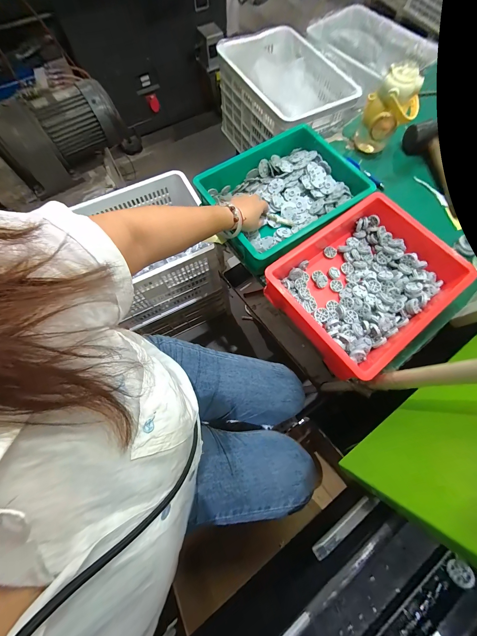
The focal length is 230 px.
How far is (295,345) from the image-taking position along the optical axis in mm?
769

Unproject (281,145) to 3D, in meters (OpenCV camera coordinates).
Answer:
(0.113, -0.456, 0.612)

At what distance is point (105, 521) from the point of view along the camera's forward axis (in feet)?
0.536

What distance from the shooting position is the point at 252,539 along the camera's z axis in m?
0.729

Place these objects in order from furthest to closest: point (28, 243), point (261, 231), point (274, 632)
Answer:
point (261, 231)
point (274, 632)
point (28, 243)

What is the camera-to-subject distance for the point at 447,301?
1.480ft

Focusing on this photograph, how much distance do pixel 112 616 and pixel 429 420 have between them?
405 millimetres

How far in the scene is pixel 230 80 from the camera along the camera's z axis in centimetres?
107.1

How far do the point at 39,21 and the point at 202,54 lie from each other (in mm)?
893

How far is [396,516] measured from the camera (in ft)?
1.037

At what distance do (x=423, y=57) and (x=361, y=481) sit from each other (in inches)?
71.81

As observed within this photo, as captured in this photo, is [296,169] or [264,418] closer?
[264,418]

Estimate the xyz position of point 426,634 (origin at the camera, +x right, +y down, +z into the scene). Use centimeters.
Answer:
(26.5, 44.7, 32.8)

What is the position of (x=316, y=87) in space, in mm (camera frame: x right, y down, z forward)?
(359, -1061, 1067)

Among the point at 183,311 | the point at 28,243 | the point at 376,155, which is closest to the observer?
the point at 28,243

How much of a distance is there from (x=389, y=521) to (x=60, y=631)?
371 mm

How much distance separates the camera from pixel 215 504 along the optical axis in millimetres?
418

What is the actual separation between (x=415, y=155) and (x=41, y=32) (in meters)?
1.972

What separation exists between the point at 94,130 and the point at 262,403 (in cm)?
123.3

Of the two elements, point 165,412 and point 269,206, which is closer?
point 165,412

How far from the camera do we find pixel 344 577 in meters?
0.290

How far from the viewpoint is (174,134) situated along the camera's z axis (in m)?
2.022

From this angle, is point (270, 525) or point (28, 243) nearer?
point (28, 243)
